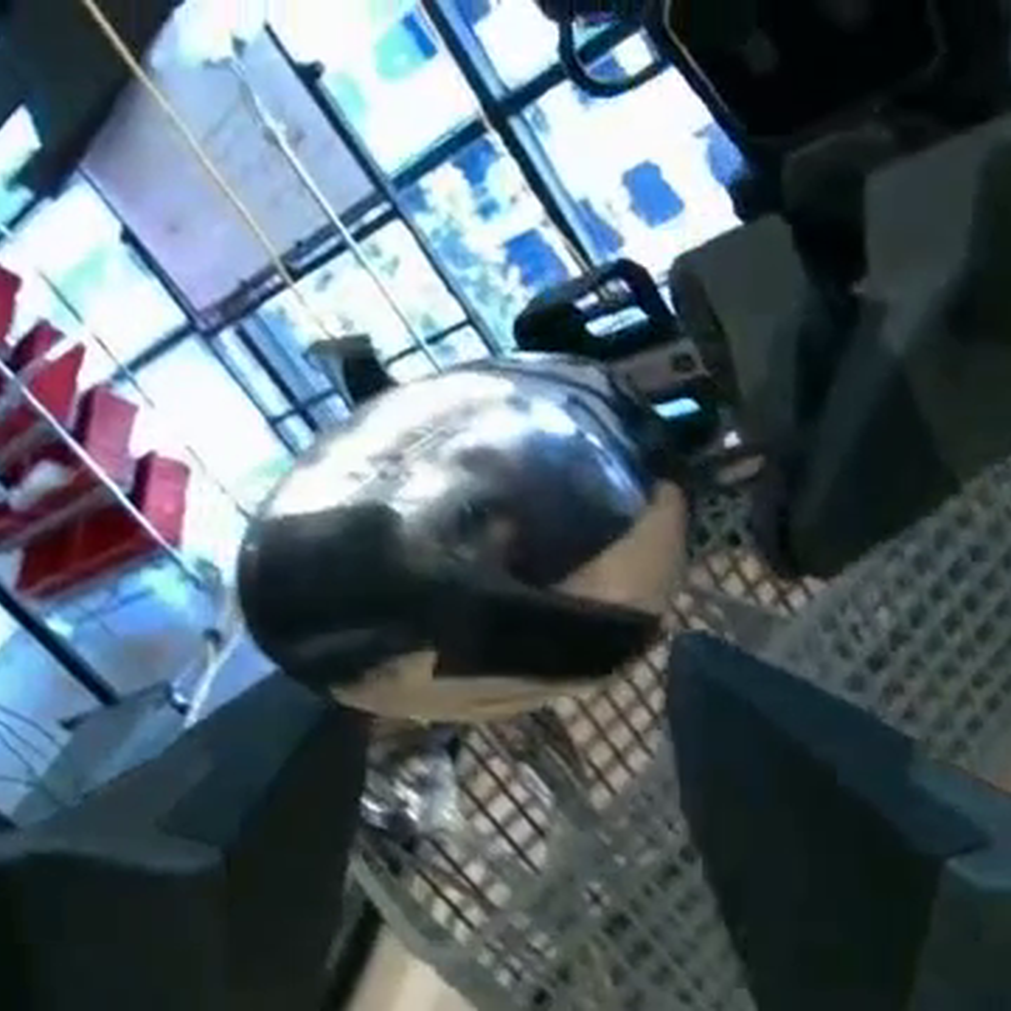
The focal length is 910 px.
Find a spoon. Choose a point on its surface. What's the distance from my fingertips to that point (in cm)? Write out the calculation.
Where the fingertips would meet: at (525, 673), depth ≈ 11.0 cm
Spoon: at (461, 549), depth ≈ 8.8 cm
Ahead = object depth - fingertip depth = 8.8 - 11.0 = -2.2 cm
Right of the fingertips ≈ -0.8 cm
Down from the fingertips ≈ -1.6 cm
Distance = √(ahead² + right² + down²) = √((-2.2)² + (-0.8)² + (-1.6)²) = 2.8 cm
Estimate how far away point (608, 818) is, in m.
0.283
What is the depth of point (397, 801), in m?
0.307
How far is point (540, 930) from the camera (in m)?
0.285
